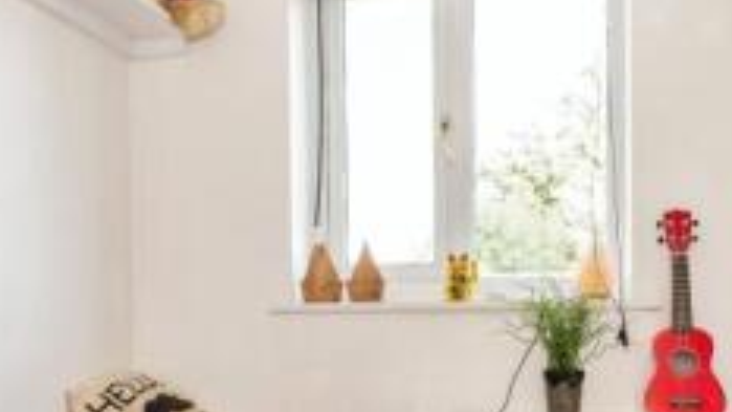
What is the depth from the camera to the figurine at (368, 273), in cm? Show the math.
Edges: (368, 245), (365, 303)
Actual span across the view ≈ 15.7 cm
Apparent span = sqrt((368 - 365)^2 + (303 - 245)^2) = 58 px
Focal length ≈ 910 px
Distance = focal length * actual span / apparent span = 910 * 15.7 / 58 = 246.3 cm
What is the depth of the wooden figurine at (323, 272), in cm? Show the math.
Edges: (320, 240), (320, 304)
Actual span across the view ≈ 17.6 cm
Apparent span = 304 - 240 = 64 px
Distance = focal length * actual span / apparent span = 910 * 17.6 / 64 = 250.3 cm
